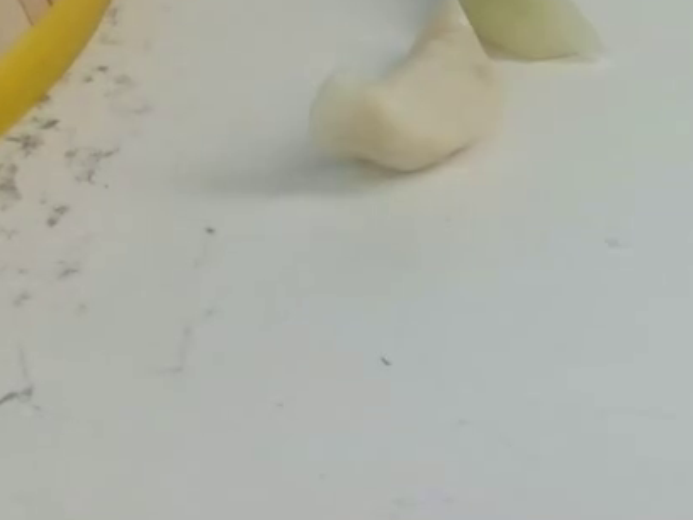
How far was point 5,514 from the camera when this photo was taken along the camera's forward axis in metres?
0.306

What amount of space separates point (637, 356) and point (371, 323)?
0.185 feet

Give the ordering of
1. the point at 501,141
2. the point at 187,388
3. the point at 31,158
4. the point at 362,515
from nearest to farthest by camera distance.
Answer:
the point at 362,515
the point at 187,388
the point at 501,141
the point at 31,158

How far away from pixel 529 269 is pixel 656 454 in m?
0.056

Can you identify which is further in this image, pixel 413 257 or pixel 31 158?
pixel 31 158

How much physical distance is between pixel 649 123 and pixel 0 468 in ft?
0.497

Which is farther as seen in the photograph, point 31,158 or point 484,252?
point 31,158

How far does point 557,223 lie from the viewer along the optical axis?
325 mm

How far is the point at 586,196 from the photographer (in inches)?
12.90

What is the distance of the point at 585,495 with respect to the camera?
0.273 meters

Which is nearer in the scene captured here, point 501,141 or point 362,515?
point 362,515

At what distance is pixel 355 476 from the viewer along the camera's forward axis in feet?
0.952

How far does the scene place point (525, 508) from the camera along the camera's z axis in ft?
0.901

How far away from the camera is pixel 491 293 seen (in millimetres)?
315

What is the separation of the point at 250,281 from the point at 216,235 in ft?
0.062

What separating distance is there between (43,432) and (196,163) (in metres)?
0.078

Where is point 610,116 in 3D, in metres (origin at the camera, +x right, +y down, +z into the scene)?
(0.059, -0.033, 0.344)

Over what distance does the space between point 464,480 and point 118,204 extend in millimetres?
121

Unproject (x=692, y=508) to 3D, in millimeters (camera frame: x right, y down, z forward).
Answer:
(60, 44, 265)

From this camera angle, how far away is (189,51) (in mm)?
402

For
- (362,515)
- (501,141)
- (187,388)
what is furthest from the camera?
(501,141)

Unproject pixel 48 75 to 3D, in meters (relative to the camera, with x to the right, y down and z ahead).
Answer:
(-0.072, -0.046, 0.403)

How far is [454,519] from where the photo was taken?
277mm
